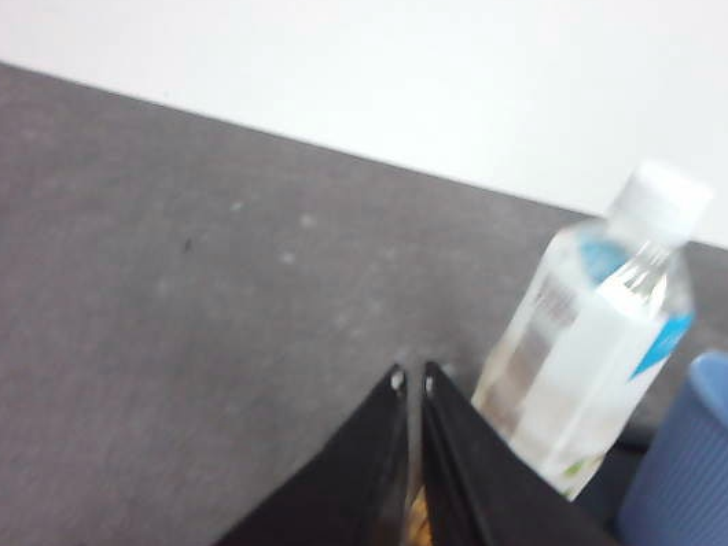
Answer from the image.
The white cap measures 2.9 cm across.
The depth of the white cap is 23.0 cm.
